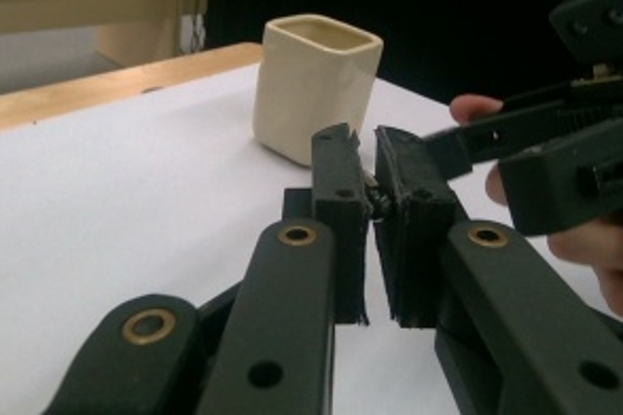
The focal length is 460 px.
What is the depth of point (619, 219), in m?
0.191
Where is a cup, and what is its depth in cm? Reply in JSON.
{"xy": [314, 87], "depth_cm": 35.4}
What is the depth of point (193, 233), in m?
0.302
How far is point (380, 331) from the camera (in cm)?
26.4
